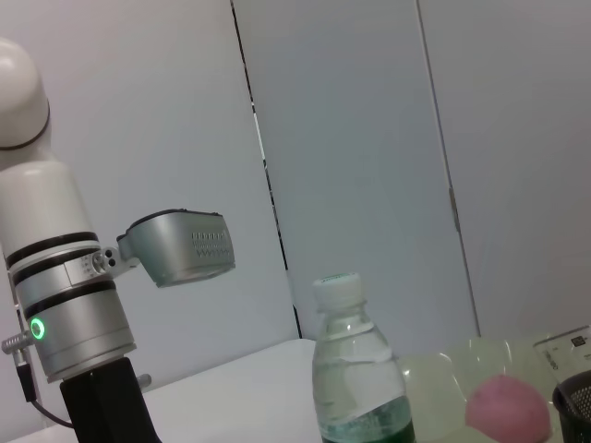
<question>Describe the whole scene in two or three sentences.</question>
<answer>A white and silver robot arm with a small glowing green light and a grey attachment stands on the left, in front of plain pale panels. Near the bottom are a clear plastic bottle with a white cap, a round pink object and part of a black mesh container at the right edge. The view is tilted.</answer>
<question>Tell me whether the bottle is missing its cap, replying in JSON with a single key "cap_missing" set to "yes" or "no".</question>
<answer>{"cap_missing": "no"}</answer>
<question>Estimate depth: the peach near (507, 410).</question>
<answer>444 mm from the camera.</answer>
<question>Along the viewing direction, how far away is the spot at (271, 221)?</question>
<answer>942 mm.</answer>
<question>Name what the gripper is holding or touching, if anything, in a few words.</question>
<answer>Nothing that can be seen</answer>
